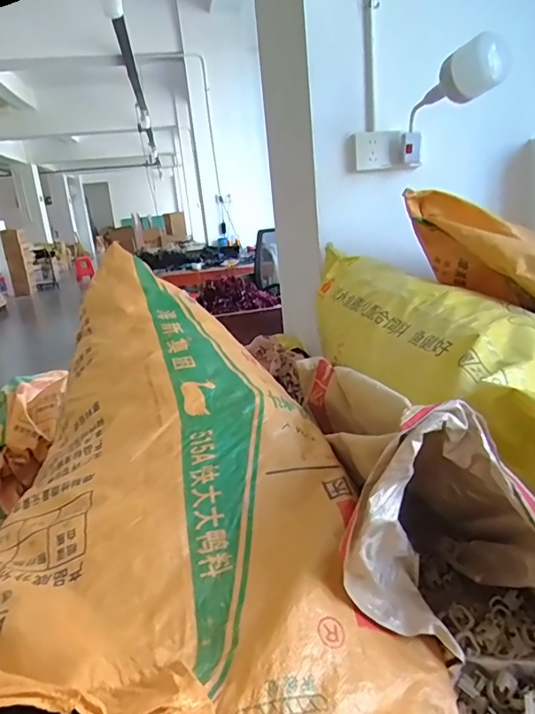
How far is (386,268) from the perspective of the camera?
43.98 inches

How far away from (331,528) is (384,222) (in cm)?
98.4

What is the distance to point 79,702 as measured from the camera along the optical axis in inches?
12.51

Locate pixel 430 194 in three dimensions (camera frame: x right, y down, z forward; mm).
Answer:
(344, -343, 1050)

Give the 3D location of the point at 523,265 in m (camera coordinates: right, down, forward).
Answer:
(0.455, -0.163, 0.884)

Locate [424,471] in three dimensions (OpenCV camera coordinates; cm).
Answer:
(20.5, 15.0, 65.0)

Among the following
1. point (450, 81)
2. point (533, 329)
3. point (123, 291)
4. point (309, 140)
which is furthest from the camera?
point (309, 140)

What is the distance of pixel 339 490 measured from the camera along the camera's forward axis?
639mm

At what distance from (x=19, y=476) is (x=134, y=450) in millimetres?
770

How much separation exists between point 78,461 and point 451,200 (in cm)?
86.7

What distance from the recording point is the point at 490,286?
1.031 m

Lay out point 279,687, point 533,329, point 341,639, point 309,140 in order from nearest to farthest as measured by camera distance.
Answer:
point 279,687 < point 341,639 < point 533,329 < point 309,140

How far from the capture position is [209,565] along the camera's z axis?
1.823 feet

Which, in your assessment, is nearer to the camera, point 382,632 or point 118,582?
point 382,632

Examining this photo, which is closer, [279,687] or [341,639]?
[279,687]

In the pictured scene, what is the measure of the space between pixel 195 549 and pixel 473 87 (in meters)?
1.021

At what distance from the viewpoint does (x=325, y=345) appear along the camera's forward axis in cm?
114.1

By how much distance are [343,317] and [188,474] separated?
1.819 feet

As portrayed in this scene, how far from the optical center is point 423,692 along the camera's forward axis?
1.509ft

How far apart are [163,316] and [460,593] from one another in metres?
0.621

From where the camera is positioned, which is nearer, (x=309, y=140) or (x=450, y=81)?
(x=450, y=81)

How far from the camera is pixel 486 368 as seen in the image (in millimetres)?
667

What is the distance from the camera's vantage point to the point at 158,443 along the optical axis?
688mm
